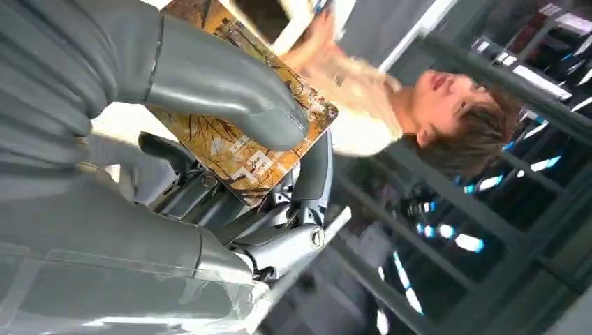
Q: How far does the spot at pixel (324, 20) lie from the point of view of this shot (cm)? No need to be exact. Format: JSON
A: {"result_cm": 76}
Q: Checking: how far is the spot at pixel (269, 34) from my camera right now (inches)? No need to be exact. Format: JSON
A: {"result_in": 25}
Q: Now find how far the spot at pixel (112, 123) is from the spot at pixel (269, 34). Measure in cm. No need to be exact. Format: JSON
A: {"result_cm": 35}
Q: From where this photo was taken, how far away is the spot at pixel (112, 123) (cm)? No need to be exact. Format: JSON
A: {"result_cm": 47}
